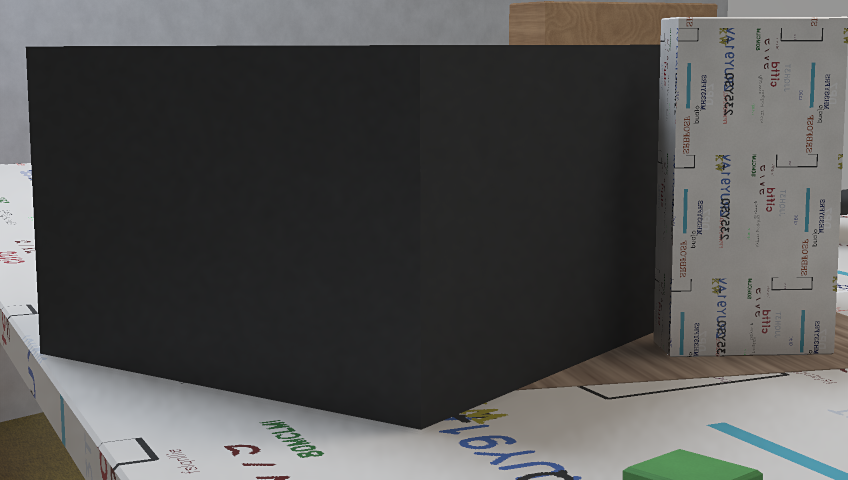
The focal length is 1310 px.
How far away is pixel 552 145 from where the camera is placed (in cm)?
66.0

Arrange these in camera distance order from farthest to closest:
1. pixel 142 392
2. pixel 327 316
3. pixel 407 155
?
1. pixel 142 392
2. pixel 327 316
3. pixel 407 155

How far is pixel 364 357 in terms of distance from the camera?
597mm

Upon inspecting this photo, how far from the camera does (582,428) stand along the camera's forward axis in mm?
587

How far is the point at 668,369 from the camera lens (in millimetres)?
691

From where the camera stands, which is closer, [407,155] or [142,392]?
[407,155]

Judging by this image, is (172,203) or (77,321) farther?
(77,321)

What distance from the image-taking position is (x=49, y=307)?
0.721 m

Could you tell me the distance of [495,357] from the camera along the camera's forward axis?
631 millimetres

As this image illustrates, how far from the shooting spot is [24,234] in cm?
119.9

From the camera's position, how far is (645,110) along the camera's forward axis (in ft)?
2.447

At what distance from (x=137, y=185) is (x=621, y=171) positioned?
0.263 metres

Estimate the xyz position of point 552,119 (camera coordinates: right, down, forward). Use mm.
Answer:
(65, -61, 658)

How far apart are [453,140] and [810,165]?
0.754 feet

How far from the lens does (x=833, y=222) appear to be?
71.2cm

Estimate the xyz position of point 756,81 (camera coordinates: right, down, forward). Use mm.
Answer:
(178, -85, 697)

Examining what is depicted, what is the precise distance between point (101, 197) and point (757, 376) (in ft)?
1.165

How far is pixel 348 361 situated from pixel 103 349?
168 mm

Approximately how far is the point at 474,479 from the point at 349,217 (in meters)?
0.139

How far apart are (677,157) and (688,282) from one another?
6.9cm

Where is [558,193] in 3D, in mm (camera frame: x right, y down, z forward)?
(69, -24, 670)

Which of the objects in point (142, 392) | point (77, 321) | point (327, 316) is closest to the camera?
point (327, 316)
